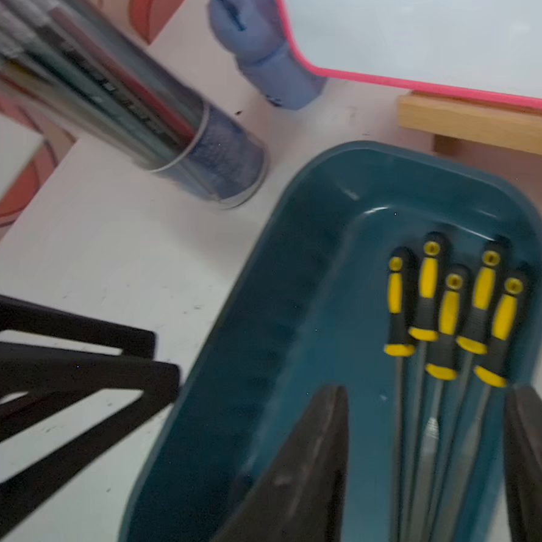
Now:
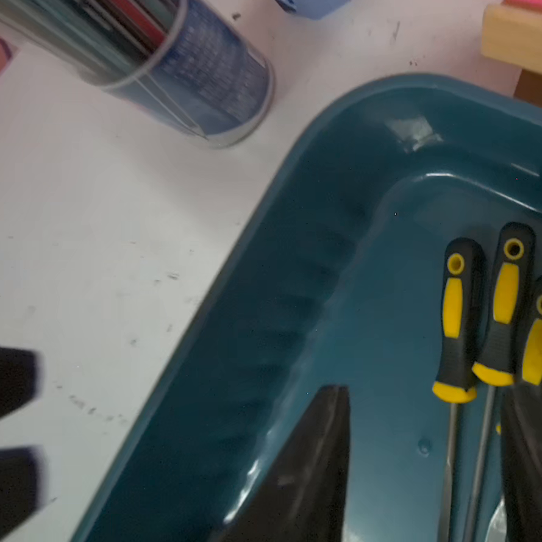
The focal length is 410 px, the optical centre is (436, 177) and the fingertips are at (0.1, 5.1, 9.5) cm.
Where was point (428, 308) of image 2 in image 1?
[379, 296]
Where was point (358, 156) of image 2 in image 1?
[327, 200]
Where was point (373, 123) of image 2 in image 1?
[335, 177]
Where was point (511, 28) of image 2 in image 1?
[414, 109]
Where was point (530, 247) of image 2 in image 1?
[443, 246]
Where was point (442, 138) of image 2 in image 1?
[383, 183]
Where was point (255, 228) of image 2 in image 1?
[254, 260]
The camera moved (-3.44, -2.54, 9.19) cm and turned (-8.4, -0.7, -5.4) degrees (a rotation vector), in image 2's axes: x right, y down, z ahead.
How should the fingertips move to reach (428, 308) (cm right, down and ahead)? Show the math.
Same point in image 1: (379, 296)
Lens distortion: small
Without the rotation = (379, 296) rotated by (8.4, 0.7, 5.4) degrees = (378, 228)
Parallax in y = 228 - 308 = -80 px
Pixels from centre = 228 - 177 = 51 px
Depth = (focal length * move down - pixels from centre * move ahead) / parallax = (410 * (-2.54) - 51 * 9.19) / (-80) = (-1041.4 - 468.69) / (-80) = -1510.09 / (-80) = 18.9 cm
Right of the camera ≈ -0.4 cm
Down from the camera ≈ 5.6 cm
From the fingertips = (right, down, depth) - fingertips = (-0.4, 5.6, 18.9) - (0.1, 5.1, 9.5) = (-0.5, 0.5, 9.4) cm
Between the fingers? no
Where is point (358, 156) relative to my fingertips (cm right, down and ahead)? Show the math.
Same point in image 1: (327, 200)
Lens distortion: small, but non-square pixels can throw off triangulation
Depth by eye ≈ 19.2 cm
Right of the camera = (x - centre x) * depth / focal length = (358 - 436) * 19.2 / 410 = -3.7 cm
Down from the camera = (y - centre y) * depth / focal length = (156 - 177) * 19.2 / 410 = -1.0 cm
From the fingertips = (right, down, depth) - fingertips = (-3.7, -1.0, 19.2) - (0.1, 5.1, 9.5) = (-3.8, -6.1, 9.7) cm
Between the fingers? no
